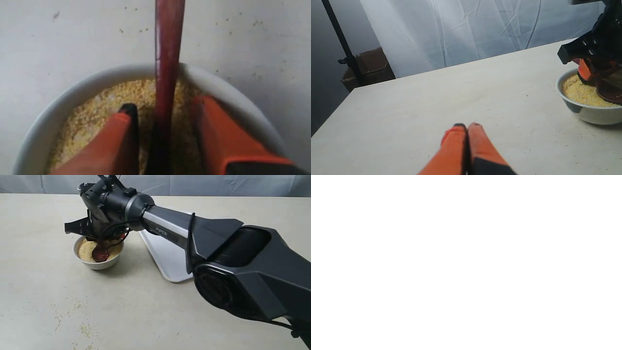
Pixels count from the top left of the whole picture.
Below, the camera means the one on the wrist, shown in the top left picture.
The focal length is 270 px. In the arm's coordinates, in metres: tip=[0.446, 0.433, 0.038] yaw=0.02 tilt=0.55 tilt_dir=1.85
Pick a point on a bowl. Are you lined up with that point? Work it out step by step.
Bowl: at (62, 100)
Spot straight below the gripper: (168, 124)
Offset right in the picture: about -0.050 m
Offset up in the picture: about 0.010 m
Picture right, in the arm's axes = (cos(yaw), sin(yaw)) = (cos(0.02), sin(0.02)) = (1.000, 0.020)
Picture up, in the arm's axes = (-sin(yaw), cos(yaw)) = (-0.020, 1.000)
Move = offset right * picture right + offset up * picture up = -0.050 * (1.000, 0.020) + 0.010 * (-0.020, 1.000) = (-0.050, 0.009) m
New position = tip + move = (0.446, 0.433) + (-0.050, 0.009) = (0.396, 0.442) m
Length of the move = sqrt((-0.050)^2 + 0.009^2) = 0.051 m
Lined up (within 0.02 m)? 0.051 >= 0.02, so no
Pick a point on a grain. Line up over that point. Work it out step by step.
Grain: at (90, 116)
Spot straight below the gripper: (168, 124)
Offset right in the picture: about -0.039 m
Offset up in the picture: about 0.002 m
Picture right, in the arm's axes = (cos(yaw), sin(yaw)) = (cos(0.02), sin(0.02)) = (1.000, 0.020)
Picture up, in the arm's axes = (-sin(yaw), cos(yaw)) = (-0.020, 1.000)
Move = offset right * picture right + offset up * picture up = -0.039 * (1.000, 0.020) + 0.002 * (-0.020, 1.000) = (-0.039, 0.001) m
New position = tip + move = (0.446, 0.433) + (-0.039, 0.001) = (0.407, 0.434) m
Length of the move = sqrt((-0.039)^2 + 0.001^2) = 0.039 m
Lined up before moving (within 0.02 m)? 0.039 >= 0.02, so no
